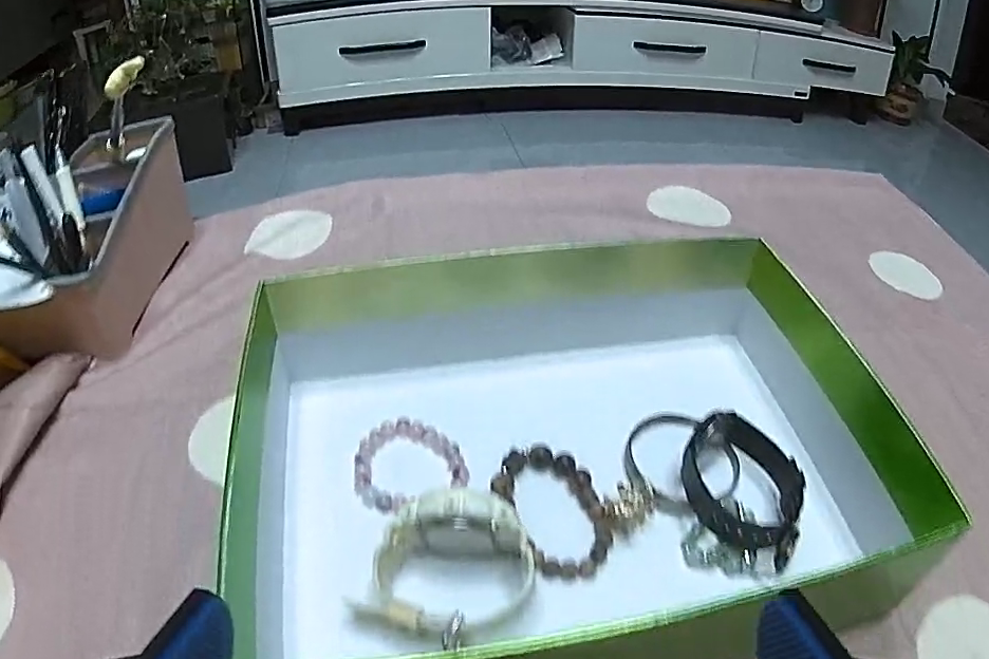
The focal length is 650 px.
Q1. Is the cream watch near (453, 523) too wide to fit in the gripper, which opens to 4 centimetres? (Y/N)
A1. Y.

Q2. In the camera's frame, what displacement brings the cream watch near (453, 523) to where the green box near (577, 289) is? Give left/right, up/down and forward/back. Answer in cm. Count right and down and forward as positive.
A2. (6.1, -10.8, 8.9)

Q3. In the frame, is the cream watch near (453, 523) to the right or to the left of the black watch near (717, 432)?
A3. left

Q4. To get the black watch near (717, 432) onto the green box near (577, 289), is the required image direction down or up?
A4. up

